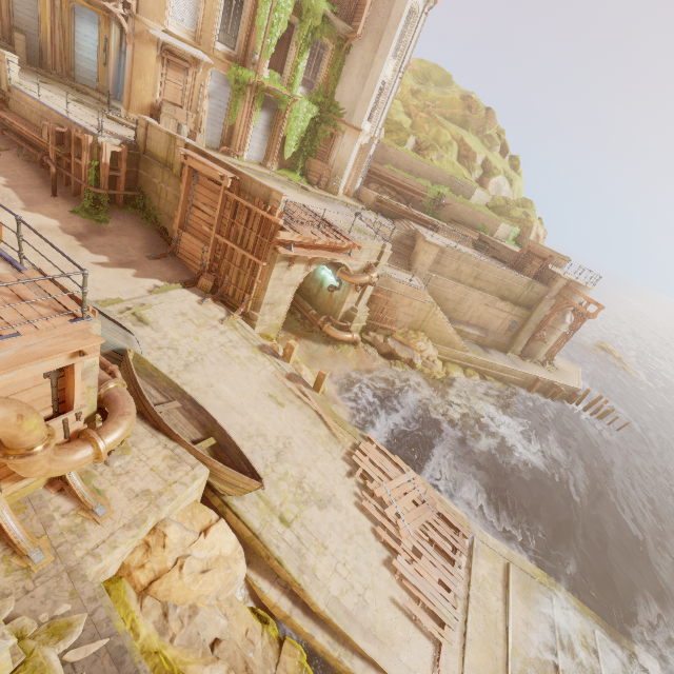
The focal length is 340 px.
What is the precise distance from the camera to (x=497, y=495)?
16.9m

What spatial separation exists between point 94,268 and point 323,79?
18.4m

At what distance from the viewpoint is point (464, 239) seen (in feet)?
88.9

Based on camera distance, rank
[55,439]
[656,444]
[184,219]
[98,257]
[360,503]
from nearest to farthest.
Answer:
[55,439], [360,503], [98,257], [184,219], [656,444]

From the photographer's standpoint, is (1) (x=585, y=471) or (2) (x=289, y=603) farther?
(1) (x=585, y=471)

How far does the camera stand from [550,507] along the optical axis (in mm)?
17703

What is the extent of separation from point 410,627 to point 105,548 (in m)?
8.16

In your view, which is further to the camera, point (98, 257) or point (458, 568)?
point (98, 257)

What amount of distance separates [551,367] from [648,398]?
24.0 meters

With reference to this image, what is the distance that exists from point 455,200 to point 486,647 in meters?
28.1

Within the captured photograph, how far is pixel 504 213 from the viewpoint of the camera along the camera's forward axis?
32.3m

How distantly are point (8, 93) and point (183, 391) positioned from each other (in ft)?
55.2

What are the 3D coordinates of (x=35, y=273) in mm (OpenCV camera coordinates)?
(-5739, -1212, 6410)

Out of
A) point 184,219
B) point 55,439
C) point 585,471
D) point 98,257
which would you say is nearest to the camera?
point 55,439

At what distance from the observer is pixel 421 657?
351 inches

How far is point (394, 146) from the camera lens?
92.4 feet

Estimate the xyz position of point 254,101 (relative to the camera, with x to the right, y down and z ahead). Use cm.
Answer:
(-495, -1410, 2019)

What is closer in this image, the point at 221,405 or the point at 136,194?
the point at 221,405

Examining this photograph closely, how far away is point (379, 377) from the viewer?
20297 mm

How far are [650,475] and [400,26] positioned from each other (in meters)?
35.4

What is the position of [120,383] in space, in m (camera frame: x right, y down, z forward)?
(-4.95, 1.07, 7.71)

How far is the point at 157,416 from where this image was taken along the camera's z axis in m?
8.55

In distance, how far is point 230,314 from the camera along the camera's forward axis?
1477 centimetres
